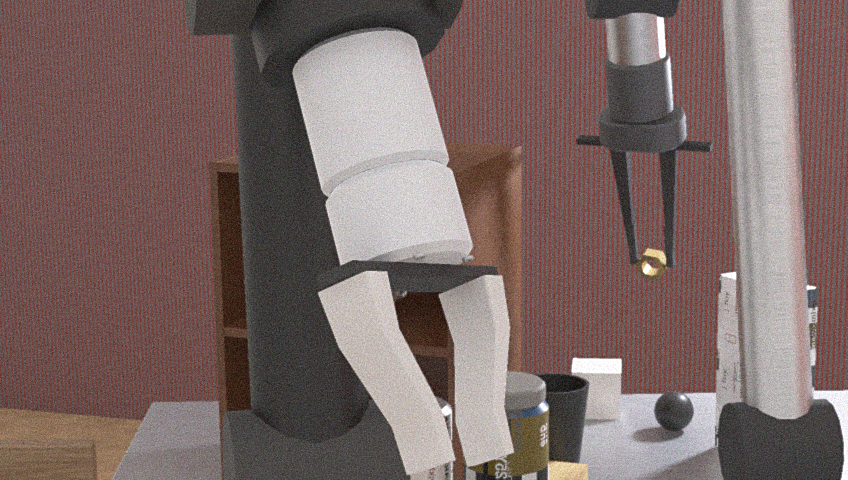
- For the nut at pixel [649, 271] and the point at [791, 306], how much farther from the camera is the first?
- around 39 cm
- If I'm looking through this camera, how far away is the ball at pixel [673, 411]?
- around 150 cm
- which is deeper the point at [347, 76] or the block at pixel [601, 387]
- the block at pixel [601, 387]
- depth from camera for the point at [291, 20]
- around 63 cm
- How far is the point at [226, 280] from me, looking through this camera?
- around 134 cm
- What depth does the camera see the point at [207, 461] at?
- around 145 cm
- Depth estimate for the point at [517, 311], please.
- around 140 cm
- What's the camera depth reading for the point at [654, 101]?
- around 135 cm
